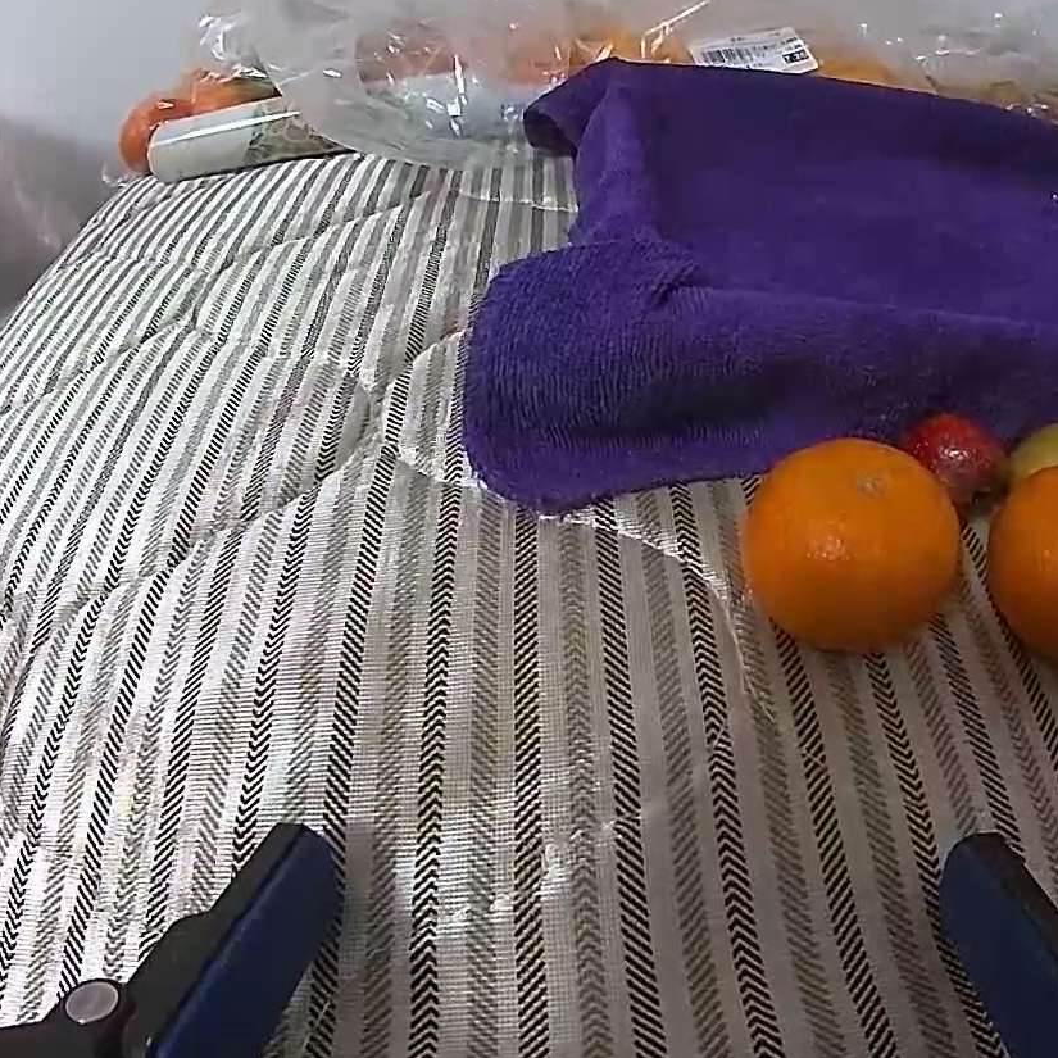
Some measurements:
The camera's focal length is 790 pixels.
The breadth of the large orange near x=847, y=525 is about 3.8 cm.
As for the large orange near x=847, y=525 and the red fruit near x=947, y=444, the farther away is the red fruit.
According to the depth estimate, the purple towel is 21.8 cm from the camera.
